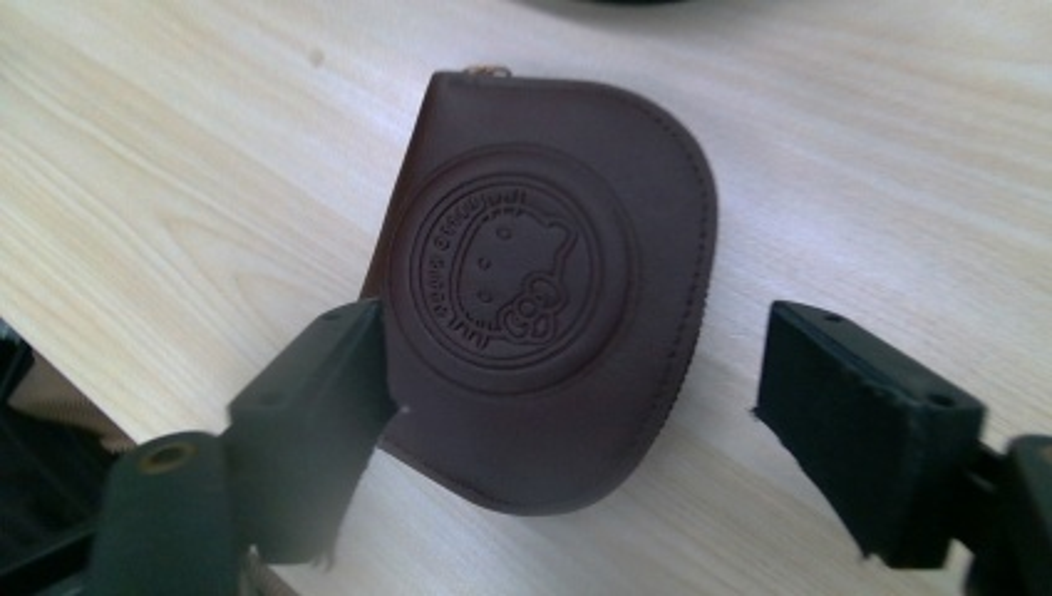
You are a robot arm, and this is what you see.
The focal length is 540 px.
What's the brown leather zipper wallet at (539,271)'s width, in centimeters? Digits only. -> 8.3
